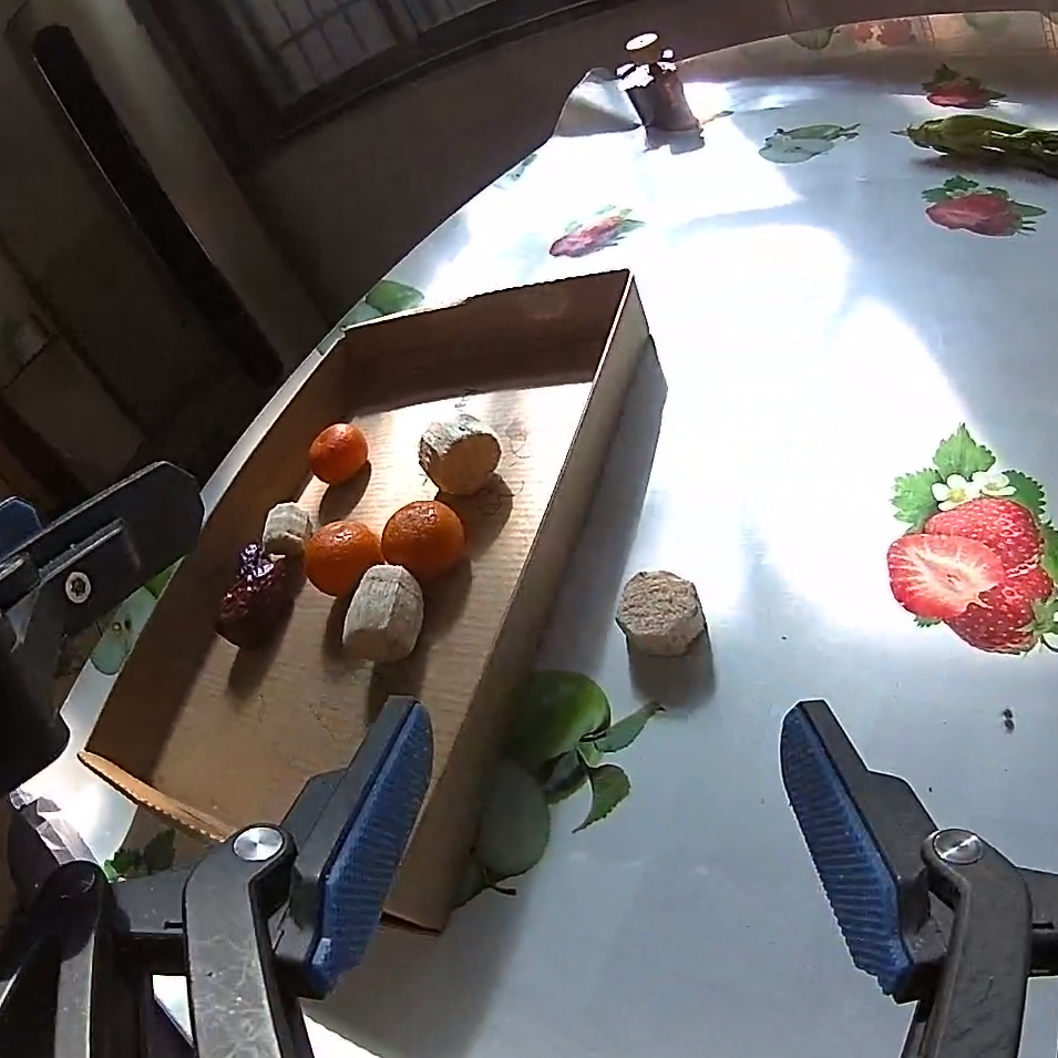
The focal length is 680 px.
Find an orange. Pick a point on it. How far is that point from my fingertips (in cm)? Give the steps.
Where the fingertips would meet: at (609, 718), depth ≈ 12.9 cm
Orange: at (425, 538), depth ≈ 25.7 cm
Ahead = object depth − fingertip depth = 25.7 − 12.9 = 12.8 cm
Right of the fingertips ≈ -7.0 cm
Down from the fingertips ≈ -3.3 cm
Straight-line distance = √(ahead² + right² + down²) = √(12.8² + (-7.0)² + (-3.3)²) = 15.0 cm
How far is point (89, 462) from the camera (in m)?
1.532
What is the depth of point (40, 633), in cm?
6.6
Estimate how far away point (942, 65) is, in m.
0.470
